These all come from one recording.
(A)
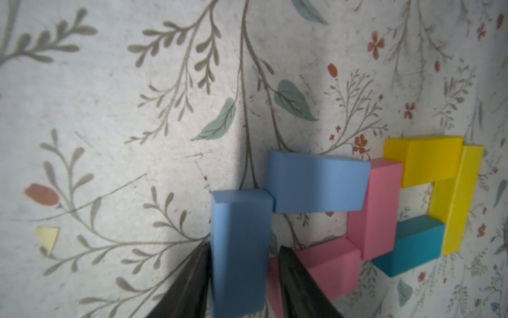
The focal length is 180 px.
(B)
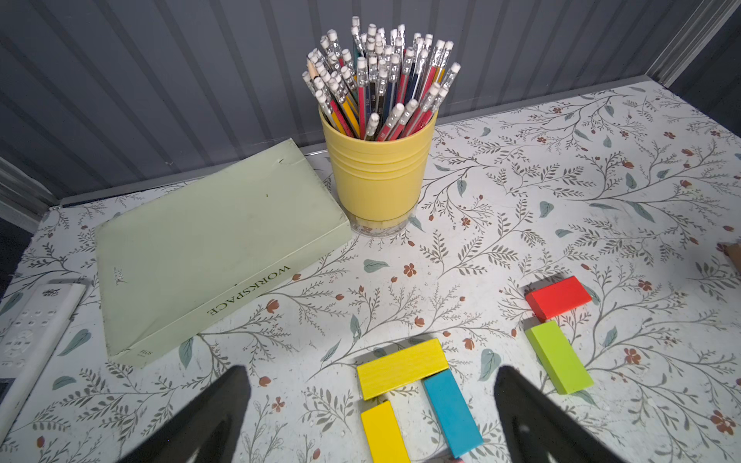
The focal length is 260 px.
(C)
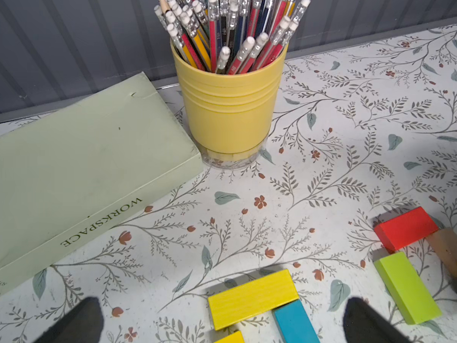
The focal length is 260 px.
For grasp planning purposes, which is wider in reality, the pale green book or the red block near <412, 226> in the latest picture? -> The pale green book.
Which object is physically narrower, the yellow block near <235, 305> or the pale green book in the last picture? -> The yellow block.
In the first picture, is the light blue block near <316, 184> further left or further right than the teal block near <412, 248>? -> Left.
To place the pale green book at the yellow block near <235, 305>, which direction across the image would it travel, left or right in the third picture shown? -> Right.
